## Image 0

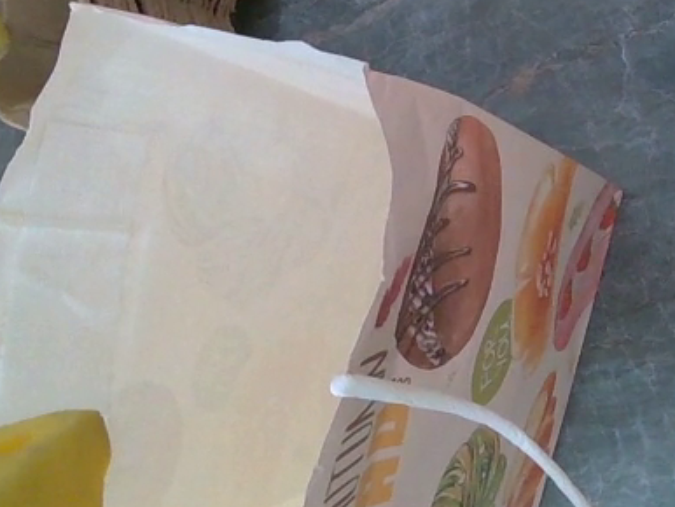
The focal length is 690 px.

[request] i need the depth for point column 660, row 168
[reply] About 35.6 centimeters
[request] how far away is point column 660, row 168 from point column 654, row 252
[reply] About 4.6 centimeters
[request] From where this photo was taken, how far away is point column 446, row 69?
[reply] About 42.8 centimeters
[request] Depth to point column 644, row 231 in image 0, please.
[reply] About 36.0 centimeters
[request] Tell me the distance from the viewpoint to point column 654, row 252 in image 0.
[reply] About 35.8 centimeters
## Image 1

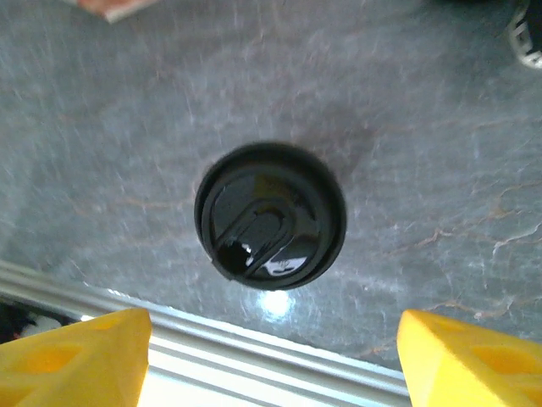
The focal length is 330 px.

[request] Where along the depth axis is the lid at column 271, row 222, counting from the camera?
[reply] About 18.2 centimeters
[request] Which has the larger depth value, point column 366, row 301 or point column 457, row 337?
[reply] Point column 366, row 301
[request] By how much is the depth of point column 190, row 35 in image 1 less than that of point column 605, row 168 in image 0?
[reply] 7.6 centimeters
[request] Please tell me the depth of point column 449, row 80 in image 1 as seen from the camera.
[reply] About 25.6 centimeters
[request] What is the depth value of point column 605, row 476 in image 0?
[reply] About 37.2 centimeters
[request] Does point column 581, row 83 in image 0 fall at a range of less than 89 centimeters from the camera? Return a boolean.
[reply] True
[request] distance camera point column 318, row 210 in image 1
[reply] About 17.6 centimeters
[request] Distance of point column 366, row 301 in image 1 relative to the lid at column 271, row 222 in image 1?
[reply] About 17.3 centimeters
